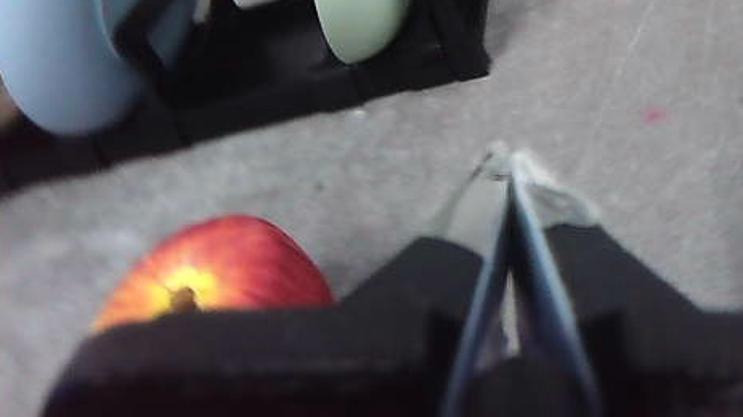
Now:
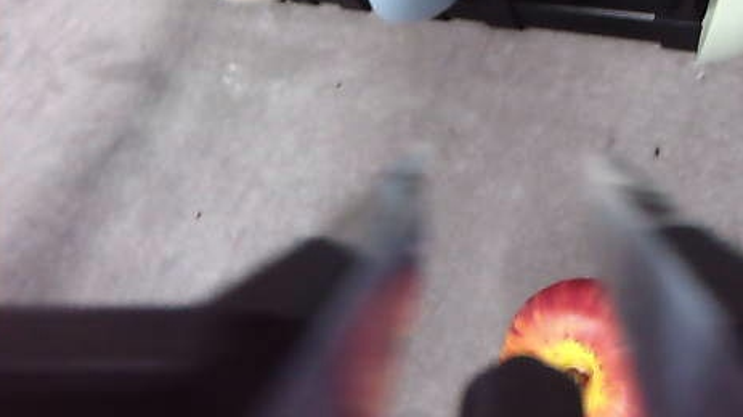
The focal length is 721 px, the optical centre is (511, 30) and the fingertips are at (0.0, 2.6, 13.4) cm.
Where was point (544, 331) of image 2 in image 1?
[156, 271]
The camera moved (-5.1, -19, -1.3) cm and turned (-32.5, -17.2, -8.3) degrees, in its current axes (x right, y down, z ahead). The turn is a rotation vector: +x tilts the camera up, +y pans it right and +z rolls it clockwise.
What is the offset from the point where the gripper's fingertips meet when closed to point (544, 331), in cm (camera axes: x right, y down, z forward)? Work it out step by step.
In image 1: (156, 271)
Lens distortion: small
Corrected for the turn = (156, 271) rotated by (32.5, 17.2, 8.3) degrees = (403, -188)
Shift in y = -188 - 331 = -519 px
Pixels from centre = -188 - 30 = -218 px
Depth = (focal length * move down - pixels from centre * move ahead) / shift = (721 * (-19) - (-218) * (-1.3)) / (-519) = (-13699 - 283.4) / (-519) = -13982.4 / (-519) = 26.9 cm
Right of the camera = (x - centre x) * depth / focal length = (544 - 511) * 26.9 / 721 = 1.2 cm
Down from the camera = (y - centre y) * depth / focal length = (331 - 30) * 26.9 / 721 = 11.2 cm
From the fingertips = (right, down, depth) - fingertips = (1.2, 11.2, 26.9) - (0.0, 2.6, 13.4) = (1.2, 8.6, 13.5) cm
Between the fingers? no
